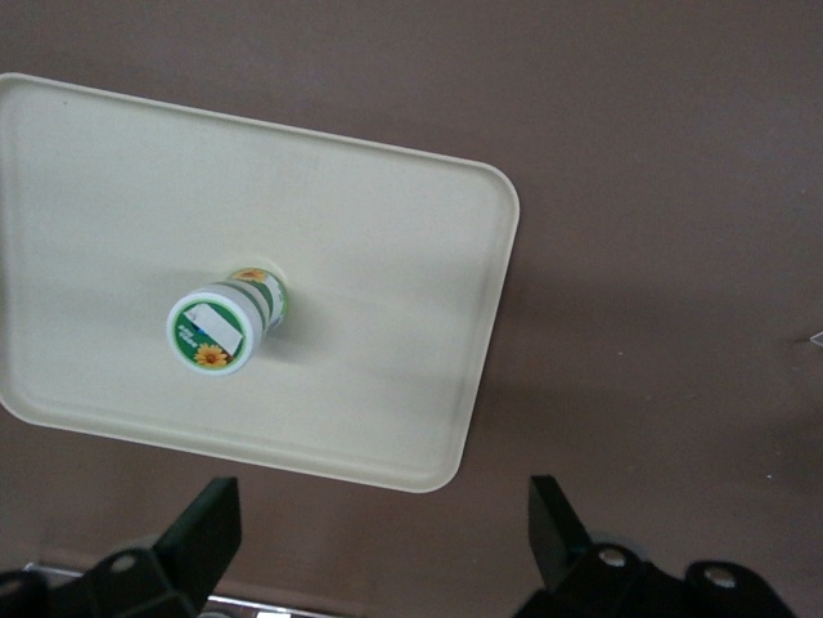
Question: Give the two-axis move, ignoring depth, that centers the gripper on the tray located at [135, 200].
Answer: left by 20.0 centimetres / up by 10.7 centimetres

Question: how far till the fingertips are even with the tray
Answer: 22.3 centimetres

